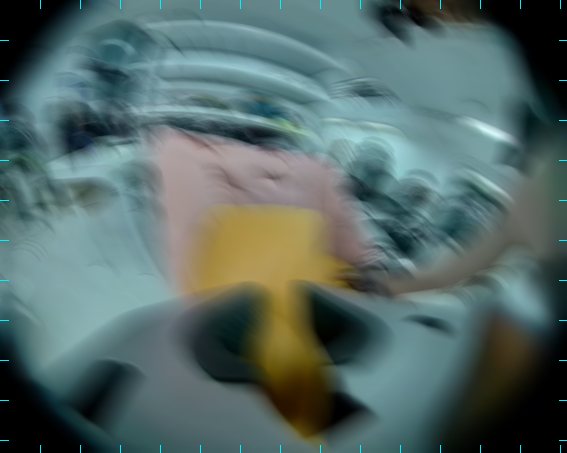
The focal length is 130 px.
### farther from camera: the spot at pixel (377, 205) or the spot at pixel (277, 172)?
the spot at pixel (377, 205)

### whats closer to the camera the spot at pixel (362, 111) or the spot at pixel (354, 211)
the spot at pixel (354, 211)

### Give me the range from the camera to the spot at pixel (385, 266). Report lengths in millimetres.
308 mm

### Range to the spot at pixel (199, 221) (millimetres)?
186 mm

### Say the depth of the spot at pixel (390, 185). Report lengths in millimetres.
3352 mm

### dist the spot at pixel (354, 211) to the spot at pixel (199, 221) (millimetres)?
546 mm

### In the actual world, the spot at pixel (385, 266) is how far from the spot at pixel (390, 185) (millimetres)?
4477 mm

